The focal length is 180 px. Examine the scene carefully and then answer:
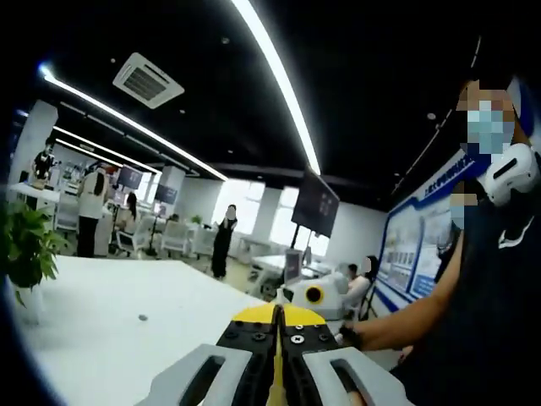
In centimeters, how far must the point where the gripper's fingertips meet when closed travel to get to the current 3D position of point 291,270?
110.0

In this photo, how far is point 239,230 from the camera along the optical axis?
5210 millimetres

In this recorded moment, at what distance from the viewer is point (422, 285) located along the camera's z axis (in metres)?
1.49

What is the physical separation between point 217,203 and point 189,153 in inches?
81.29

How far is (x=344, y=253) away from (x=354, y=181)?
1.78 meters

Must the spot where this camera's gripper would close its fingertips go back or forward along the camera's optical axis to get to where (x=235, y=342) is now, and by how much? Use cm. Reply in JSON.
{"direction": "back", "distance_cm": 6.2}

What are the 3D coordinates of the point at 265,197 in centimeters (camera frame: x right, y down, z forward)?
(-44.0, -65.2, 527.7)

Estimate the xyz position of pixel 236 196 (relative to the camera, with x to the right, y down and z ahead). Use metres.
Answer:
(-1.368, -0.718, 5.481)

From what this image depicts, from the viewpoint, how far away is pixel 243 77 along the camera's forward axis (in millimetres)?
1464

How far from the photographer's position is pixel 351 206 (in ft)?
14.66

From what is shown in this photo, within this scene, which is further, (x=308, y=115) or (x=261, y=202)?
(x=261, y=202)

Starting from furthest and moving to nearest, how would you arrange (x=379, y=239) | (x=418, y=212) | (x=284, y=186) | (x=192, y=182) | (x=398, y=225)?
(x=192, y=182)
(x=284, y=186)
(x=379, y=239)
(x=398, y=225)
(x=418, y=212)

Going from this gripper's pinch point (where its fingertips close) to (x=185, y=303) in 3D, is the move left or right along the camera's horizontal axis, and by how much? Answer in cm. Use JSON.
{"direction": "left", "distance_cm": 43.1}

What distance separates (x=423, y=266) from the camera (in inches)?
63.57

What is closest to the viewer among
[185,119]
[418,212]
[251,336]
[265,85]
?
[251,336]

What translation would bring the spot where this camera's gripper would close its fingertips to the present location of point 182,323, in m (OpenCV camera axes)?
(-0.364, 0.339, 0.390)

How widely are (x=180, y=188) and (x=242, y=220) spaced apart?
8.647ft

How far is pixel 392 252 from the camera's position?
3.02 m

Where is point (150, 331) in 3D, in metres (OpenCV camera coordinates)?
(-0.419, 0.363, 0.375)

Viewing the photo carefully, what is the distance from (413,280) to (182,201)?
22.550ft

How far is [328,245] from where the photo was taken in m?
4.39

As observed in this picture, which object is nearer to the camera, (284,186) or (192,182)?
(284,186)

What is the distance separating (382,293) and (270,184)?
13.653ft

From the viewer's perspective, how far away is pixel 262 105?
200.3 cm

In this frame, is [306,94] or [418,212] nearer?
[306,94]

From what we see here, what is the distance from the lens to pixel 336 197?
1.42 m

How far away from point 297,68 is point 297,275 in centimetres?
186.3
